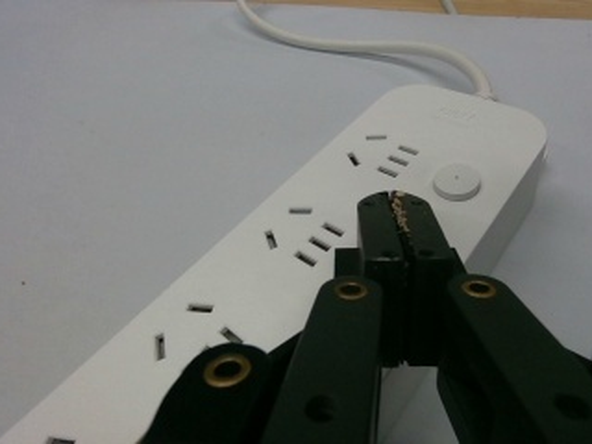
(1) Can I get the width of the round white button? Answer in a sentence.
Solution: The true width of the round white button is 1.4 centimeters.
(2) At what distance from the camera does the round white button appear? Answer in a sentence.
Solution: From the lens, the round white button is about 12.6 centimeters away.
